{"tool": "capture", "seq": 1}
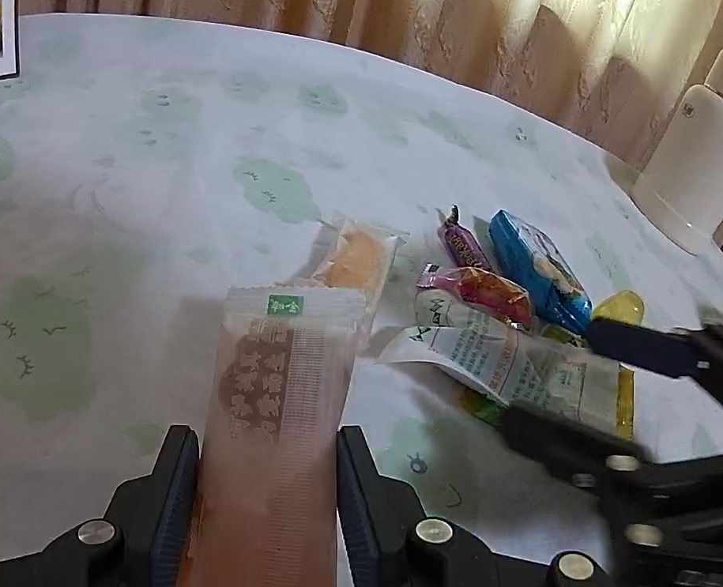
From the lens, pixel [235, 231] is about 236 mm away.
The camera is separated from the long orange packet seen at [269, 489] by 109 mm.
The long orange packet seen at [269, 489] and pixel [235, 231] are 155 mm apart.
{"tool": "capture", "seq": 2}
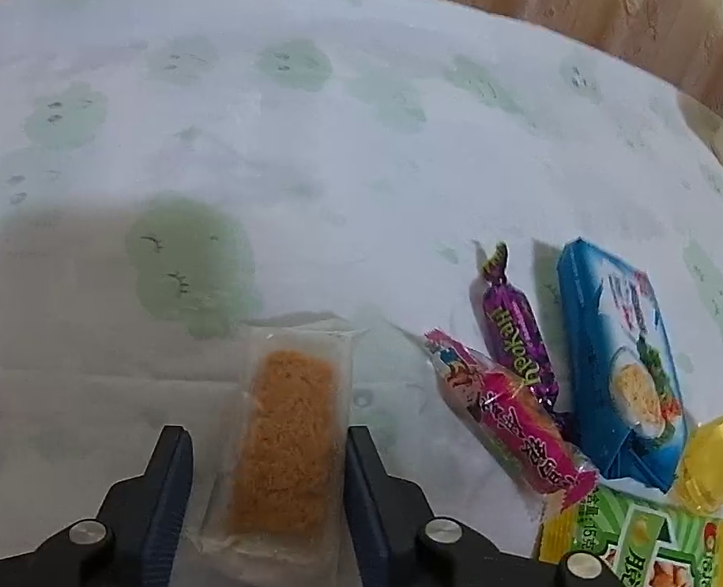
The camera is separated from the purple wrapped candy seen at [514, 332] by 161 mm.
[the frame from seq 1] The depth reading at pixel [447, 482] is 172 mm.
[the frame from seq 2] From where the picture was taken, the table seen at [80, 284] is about 145 mm away.
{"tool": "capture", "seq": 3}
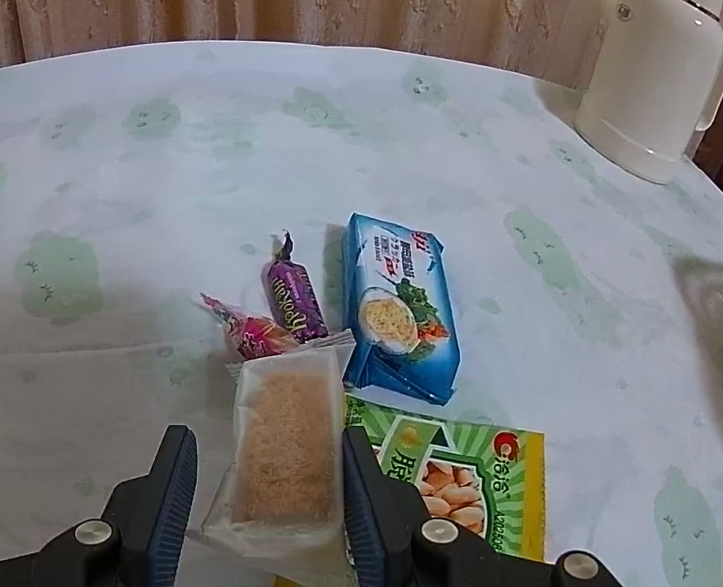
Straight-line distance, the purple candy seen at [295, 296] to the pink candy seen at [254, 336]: 34 mm.
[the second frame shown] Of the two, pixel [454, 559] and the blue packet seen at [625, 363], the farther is the blue packet seen at [625, 363].
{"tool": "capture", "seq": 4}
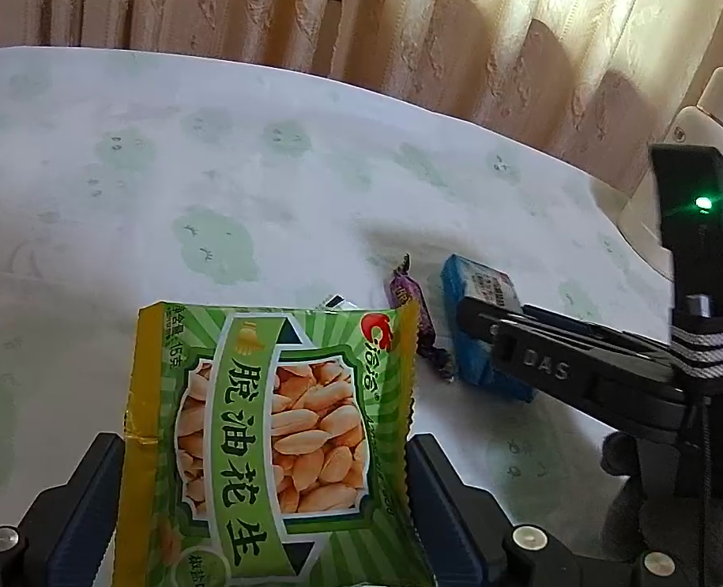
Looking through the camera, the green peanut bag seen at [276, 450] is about 105 mm away.
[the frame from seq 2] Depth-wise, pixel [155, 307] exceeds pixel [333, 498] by 26 mm.
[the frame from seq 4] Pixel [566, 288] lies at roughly 365 mm from the camera.
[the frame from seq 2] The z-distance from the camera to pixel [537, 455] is 126 mm.
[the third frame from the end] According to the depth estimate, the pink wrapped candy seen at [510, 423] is 131 mm from the camera.
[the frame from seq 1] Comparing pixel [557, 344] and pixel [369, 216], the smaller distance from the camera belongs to pixel [557, 344].
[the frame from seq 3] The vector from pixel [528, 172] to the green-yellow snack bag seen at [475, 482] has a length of 263 mm.
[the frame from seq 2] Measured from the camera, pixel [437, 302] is 171 mm away.
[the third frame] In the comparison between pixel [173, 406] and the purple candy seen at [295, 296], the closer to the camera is pixel [173, 406].
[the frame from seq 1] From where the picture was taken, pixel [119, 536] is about 66 mm away.
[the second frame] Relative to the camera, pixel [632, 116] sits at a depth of 338 mm.
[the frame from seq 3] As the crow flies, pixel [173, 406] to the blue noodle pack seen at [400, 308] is 97 mm.
